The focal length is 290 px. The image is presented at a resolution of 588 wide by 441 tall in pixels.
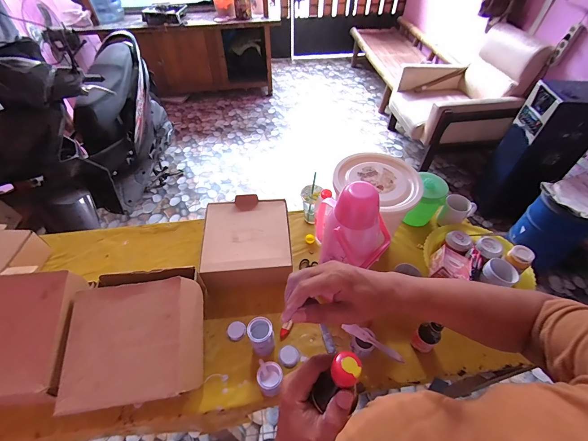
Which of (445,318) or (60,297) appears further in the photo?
(60,297)

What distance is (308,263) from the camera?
0.91m

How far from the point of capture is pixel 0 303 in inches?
25.39

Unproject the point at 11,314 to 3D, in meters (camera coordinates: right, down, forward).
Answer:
(-0.629, 0.209, 0.642)

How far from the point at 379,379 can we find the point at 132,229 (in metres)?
0.90

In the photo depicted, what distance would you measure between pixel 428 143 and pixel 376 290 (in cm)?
215.2

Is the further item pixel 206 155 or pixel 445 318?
pixel 206 155

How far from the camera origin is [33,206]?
1.24 metres

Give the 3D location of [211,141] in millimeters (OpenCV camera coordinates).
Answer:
(-771, -737, 2684)

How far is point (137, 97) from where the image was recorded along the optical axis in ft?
5.98

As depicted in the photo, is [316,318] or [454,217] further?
[454,217]

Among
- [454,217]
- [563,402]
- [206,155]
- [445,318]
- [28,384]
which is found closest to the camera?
[563,402]

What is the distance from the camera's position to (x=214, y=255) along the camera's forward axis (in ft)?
2.65

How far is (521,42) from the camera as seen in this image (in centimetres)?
199.3

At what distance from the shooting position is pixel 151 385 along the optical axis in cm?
60.0

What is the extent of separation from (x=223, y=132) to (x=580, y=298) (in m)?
2.91

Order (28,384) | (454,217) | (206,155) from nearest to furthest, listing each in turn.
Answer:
1. (28,384)
2. (454,217)
3. (206,155)

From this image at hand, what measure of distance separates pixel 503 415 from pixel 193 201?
2.11 meters

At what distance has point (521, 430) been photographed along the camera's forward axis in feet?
0.77

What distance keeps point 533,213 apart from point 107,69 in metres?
2.58

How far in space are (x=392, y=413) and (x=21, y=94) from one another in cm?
153.6

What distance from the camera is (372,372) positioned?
70.9cm

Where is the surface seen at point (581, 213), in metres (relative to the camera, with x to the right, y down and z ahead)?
(1.365, -0.031, 1.367)
